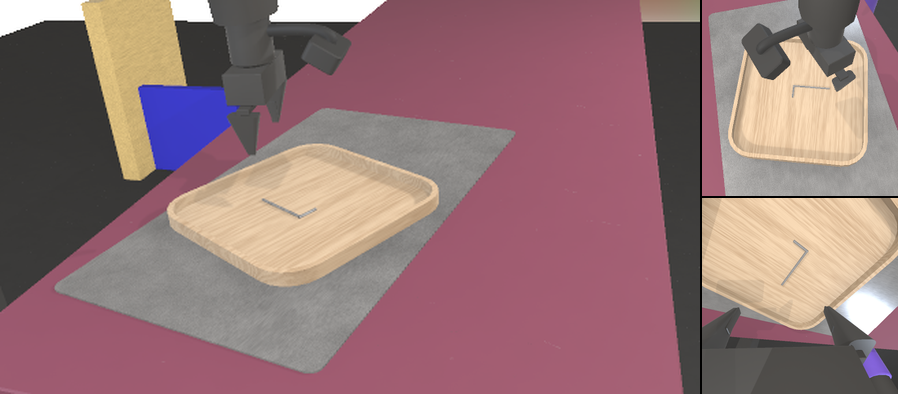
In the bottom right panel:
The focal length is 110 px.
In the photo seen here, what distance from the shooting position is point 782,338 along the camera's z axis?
12.03 inches

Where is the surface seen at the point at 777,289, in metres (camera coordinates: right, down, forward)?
(-0.043, -0.013, 0.215)

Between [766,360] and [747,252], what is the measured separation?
0.168m

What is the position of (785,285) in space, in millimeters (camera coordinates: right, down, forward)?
(-27, -19, 212)

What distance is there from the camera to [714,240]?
16.2cm

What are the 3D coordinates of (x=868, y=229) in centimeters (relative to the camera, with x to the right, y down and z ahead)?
(9.9, -9.6, 16.8)

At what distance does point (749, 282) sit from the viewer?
203mm

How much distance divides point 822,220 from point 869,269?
11.5 cm

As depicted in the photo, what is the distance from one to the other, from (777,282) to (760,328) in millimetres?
140

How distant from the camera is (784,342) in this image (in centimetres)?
175.1

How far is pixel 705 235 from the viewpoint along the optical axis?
157 millimetres

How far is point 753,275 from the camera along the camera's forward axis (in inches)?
7.74

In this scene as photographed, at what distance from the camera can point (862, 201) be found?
149 mm

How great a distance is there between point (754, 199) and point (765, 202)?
0.047 feet

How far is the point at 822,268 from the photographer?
7.76 inches

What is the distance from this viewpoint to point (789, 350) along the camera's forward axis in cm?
6.3
